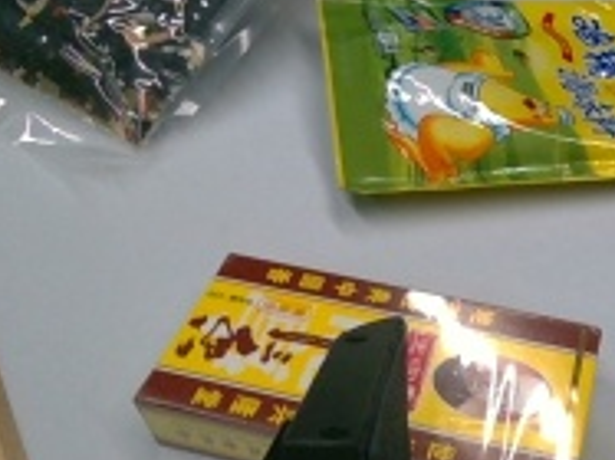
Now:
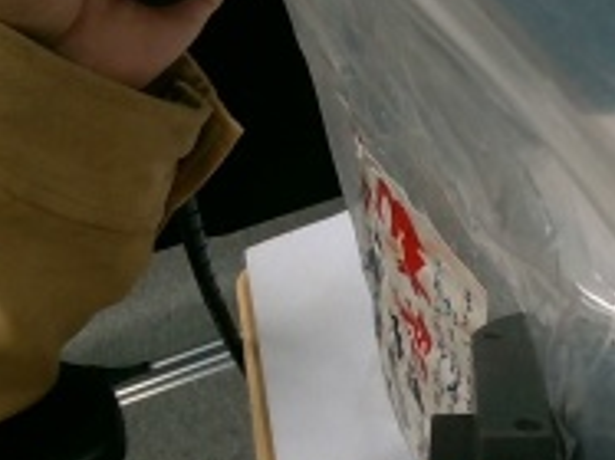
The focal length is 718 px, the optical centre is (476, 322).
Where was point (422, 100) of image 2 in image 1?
out of view
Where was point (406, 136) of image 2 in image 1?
out of view
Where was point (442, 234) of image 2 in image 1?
out of view
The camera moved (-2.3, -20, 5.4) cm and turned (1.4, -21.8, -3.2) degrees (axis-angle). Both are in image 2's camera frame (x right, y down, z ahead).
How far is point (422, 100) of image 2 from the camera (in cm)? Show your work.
Match in image 1: out of view, so can't triangulate
Estimated depth ~ 10.6 cm
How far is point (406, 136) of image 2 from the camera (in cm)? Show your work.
Match in image 1: out of view, so can't triangulate
Estimated depth ~ 12.2 cm
